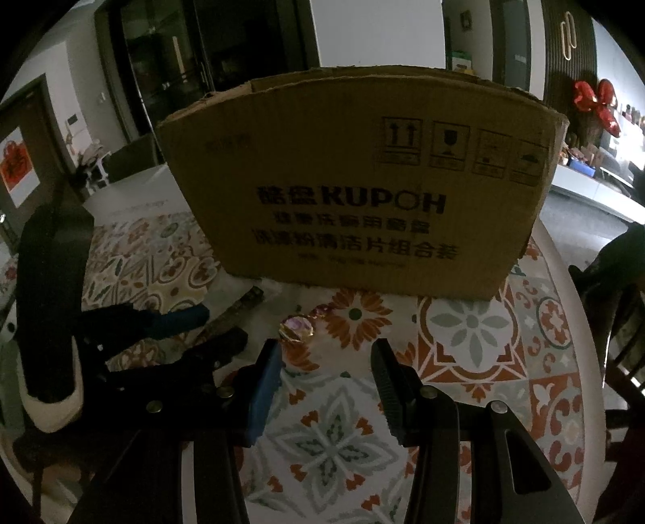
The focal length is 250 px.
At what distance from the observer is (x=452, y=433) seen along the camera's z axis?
0.182 ft

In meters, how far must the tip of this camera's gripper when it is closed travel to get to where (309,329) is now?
0.035

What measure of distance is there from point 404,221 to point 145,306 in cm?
26.1

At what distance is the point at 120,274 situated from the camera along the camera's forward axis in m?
0.260

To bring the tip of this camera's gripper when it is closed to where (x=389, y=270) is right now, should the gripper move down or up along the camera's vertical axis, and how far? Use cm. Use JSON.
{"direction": "up", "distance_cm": 4.2}

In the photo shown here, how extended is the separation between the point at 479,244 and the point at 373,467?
0.477 ft

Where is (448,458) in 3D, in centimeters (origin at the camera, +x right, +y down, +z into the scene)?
(3.2, 4.8, 4.7)

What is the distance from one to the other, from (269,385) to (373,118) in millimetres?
120

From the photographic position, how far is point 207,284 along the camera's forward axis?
0.732 ft

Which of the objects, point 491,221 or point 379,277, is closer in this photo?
point 491,221

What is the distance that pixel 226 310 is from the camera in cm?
18.0

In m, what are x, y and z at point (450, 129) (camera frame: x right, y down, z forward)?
(0.052, -0.063, 0.082)

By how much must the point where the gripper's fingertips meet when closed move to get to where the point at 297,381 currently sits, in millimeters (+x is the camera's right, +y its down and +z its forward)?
(-20, 32, 26)

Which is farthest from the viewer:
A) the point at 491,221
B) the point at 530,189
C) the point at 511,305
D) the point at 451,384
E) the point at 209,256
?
the point at 209,256

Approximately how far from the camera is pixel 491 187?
0.315 ft

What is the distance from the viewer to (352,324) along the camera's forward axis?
0.584ft

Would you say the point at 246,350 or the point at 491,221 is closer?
the point at 491,221

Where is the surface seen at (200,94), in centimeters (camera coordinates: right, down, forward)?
(-80.0, -116.2, 109.9)

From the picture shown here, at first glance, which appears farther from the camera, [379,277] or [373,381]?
[379,277]

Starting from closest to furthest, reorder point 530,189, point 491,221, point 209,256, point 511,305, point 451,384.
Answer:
point 530,189 < point 491,221 < point 451,384 < point 511,305 < point 209,256

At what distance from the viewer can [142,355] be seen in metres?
0.177

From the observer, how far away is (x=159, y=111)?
117.2 cm

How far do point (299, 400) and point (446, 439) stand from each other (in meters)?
0.111

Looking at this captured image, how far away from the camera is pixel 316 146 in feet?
0.345

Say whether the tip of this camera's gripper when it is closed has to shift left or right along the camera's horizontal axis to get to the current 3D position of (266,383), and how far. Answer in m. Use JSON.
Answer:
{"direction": "left", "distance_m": 0.025}

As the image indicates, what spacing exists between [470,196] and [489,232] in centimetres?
2.8

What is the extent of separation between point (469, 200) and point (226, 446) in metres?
0.142
